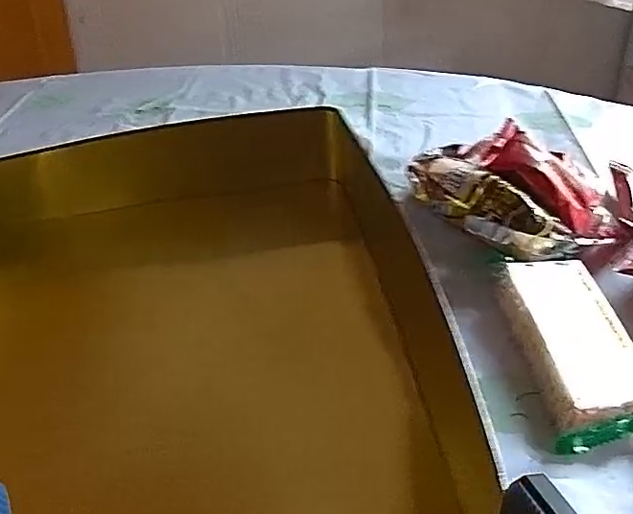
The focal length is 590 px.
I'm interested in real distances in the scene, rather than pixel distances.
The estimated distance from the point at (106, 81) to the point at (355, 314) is 404 millimetres.
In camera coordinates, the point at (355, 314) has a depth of 279 millimetres.
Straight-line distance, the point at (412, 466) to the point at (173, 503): 92 millimetres.
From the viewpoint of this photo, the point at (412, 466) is 212 millimetres away.
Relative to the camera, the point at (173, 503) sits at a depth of 202 millimetres.
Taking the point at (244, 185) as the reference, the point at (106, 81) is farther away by 179 millimetres.
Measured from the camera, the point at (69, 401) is 241 millimetres away.
